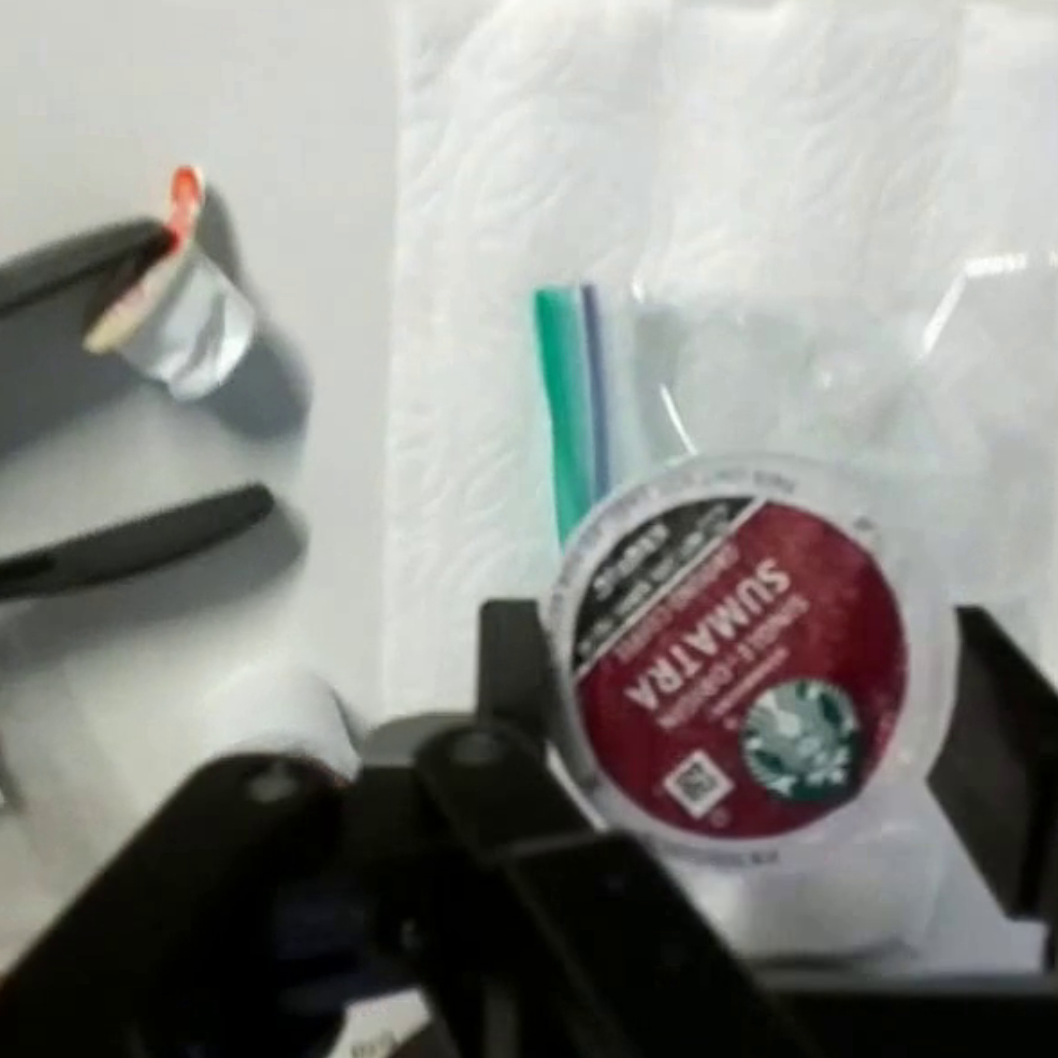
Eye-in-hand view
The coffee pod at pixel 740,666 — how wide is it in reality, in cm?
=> 4.7cm
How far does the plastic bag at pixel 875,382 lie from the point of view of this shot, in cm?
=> 35.3cm
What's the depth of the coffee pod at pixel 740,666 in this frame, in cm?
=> 15.1cm
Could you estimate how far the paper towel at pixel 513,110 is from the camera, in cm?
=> 30.6cm
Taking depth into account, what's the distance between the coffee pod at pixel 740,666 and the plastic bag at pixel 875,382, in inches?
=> 8.8in
